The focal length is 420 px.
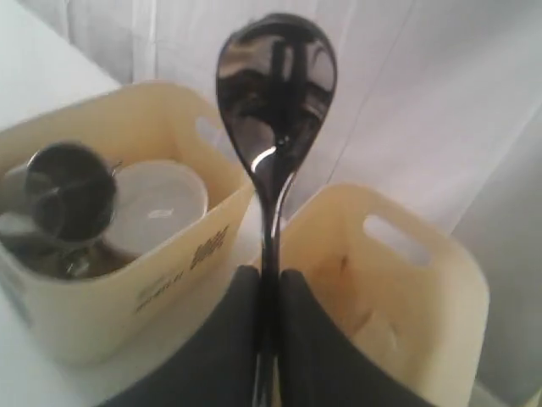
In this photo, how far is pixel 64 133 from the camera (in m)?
0.434

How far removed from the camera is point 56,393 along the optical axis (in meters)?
0.373

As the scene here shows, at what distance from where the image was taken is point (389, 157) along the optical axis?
1.676 feet

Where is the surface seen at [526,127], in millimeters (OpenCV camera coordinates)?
(242, -54, 398)

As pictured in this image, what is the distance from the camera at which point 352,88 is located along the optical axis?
1.656ft

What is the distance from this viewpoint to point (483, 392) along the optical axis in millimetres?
477

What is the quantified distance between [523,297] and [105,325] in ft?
1.438

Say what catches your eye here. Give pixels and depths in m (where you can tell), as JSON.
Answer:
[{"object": "spoon", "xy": [275, 76]}, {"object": "triangle bin", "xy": [440, 340], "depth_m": 0.407}]

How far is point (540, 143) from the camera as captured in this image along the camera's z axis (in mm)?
396

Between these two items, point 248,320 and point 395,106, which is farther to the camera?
point 395,106

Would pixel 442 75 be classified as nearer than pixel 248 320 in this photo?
No

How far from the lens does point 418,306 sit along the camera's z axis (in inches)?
18.26

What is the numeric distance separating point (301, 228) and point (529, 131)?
0.770 ft

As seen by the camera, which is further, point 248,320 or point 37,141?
point 37,141

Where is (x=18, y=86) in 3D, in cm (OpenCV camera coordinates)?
(-40.8, -15.9, 68.4)

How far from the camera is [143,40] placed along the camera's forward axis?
717mm

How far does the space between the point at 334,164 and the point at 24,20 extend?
0.689 metres

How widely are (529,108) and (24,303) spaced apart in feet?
1.517
